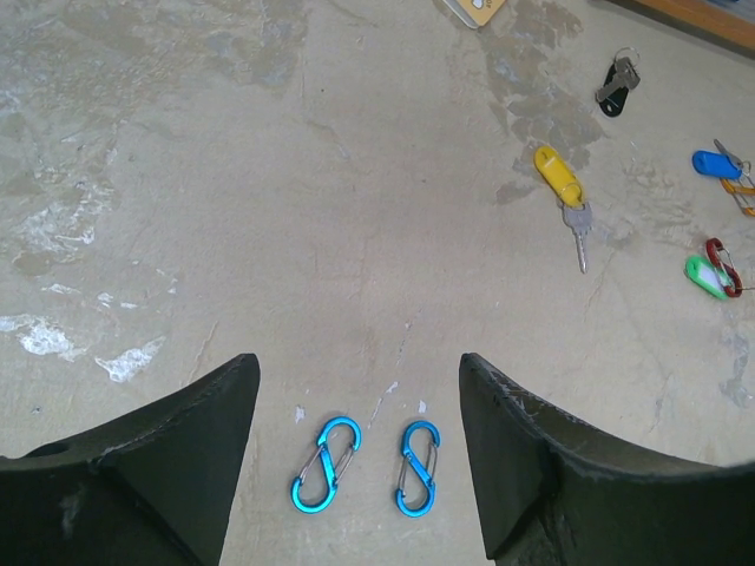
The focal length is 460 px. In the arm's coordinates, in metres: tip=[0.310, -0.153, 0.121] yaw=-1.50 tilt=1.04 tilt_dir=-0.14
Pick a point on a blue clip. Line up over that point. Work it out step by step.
Blue clip: at (334, 472)
Going straight down, the gripper lands at: (299, 365)
Offset right in the picture ≈ 0.019 m
Offset up in the picture ≈ -0.056 m
Picture right, in the arm's axes = (cos(yaw), sin(yaw)) = (cos(-1.50), sin(-1.50)) = (0.071, -0.997)
Picture up, in the arm's axes = (-sin(yaw), cos(yaw)) = (0.997, 0.071)
Move = offset right × picture right + offset up × picture up = 0.019 × (0.071, -0.997) + (-0.056) × (0.997, 0.071) = (-0.054, -0.023) m
Goal = tip + move = (0.310, -0.153) + (-0.054, -0.023) = (0.256, -0.176) m
Distance to move = √((-0.054)² + (-0.023)²) = 0.059 m
Lined up before the move (within 0.02 m)? 0.059 ≥ 0.02, so no
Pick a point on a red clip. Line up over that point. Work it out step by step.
Red clip: at (714, 247)
Going straight down, the gripper lands at: (299, 365)
Offset right in the picture ≈ 0.322 m
Offset up in the picture ≈ 0.091 m
Picture right, in the arm's axes = (cos(yaw), sin(yaw)) = (cos(-1.50), sin(-1.50)) = (0.071, -0.997)
Picture up, in the arm's axes = (-sin(yaw), cos(yaw)) = (0.997, 0.071)
Move = offset right × picture right + offset up × picture up = 0.322 × (0.071, -0.997) + 0.091 × (0.997, 0.071) = (0.114, -0.315) m
Goal = tip + move = (0.310, -0.153) + (0.114, -0.315) = (0.424, -0.468) m
Distance to move = √(0.114² + (-0.315)²) = 0.335 m
Lined up before the move (within 0.02 m)? 0.335 ≥ 0.02, so no
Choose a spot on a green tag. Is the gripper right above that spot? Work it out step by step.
Green tag: at (711, 277)
Going straight down, the gripper lands at: (299, 365)
Offset right in the picture ≈ 0.320 m
Offset up in the picture ≈ 0.067 m
Picture right, in the arm's axes = (cos(yaw), sin(yaw)) = (cos(-1.50), sin(-1.50)) = (0.071, -0.997)
Picture up, in the arm's axes = (-sin(yaw), cos(yaw)) = (0.997, 0.071)
Move = offset right × picture right + offset up × picture up = 0.320 × (0.071, -0.997) + 0.067 × (0.997, 0.071) = (0.090, -0.314) m
Goal = tip + move = (0.310, -0.153) + (0.090, -0.314) = (0.400, -0.467) m
Distance to move = √(0.090² + (-0.314)²) = 0.327 m
Lined up (within 0.02 m)? 0.327 ≥ 0.02, so no
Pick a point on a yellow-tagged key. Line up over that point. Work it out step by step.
Yellow-tagged key: at (549, 162)
Going straight down, the gripper lands at: (299, 365)
Offset right in the picture ≈ 0.166 m
Offset up in the picture ≈ 0.139 m
Picture right, in the arm's axes = (cos(yaw), sin(yaw)) = (cos(-1.50), sin(-1.50)) = (0.071, -0.997)
Picture up, in the arm's axes = (-sin(yaw), cos(yaw)) = (0.997, 0.071)
Move = offset right × picture right + offset up × picture up = 0.166 × (0.071, -0.997) + 0.139 × (0.997, 0.071) = (0.150, -0.156) m
Goal = tip + move = (0.310, -0.153) + (0.150, -0.156) = (0.460, -0.309) m
Distance to move = √(0.150² + (-0.156)²) = 0.216 m
Lined up before the move (within 0.02 m)? 0.216 ≥ 0.02, so no
